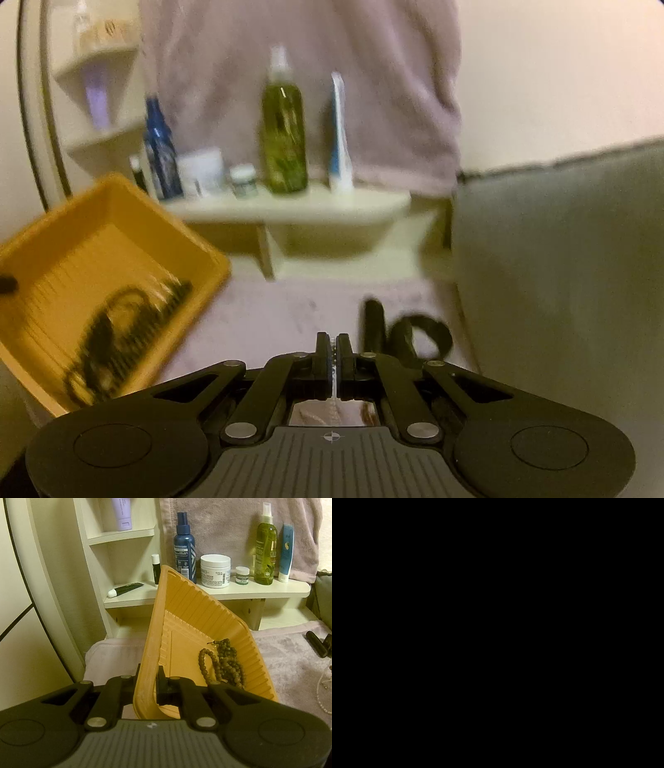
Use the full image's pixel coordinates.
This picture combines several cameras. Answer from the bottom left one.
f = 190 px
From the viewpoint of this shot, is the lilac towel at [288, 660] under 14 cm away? No.
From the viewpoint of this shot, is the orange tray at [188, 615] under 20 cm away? No.
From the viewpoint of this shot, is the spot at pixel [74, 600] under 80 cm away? Yes.
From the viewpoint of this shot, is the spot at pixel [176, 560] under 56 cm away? Yes.
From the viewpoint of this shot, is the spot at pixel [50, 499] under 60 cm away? Yes.
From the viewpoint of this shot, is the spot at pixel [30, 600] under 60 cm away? Yes.
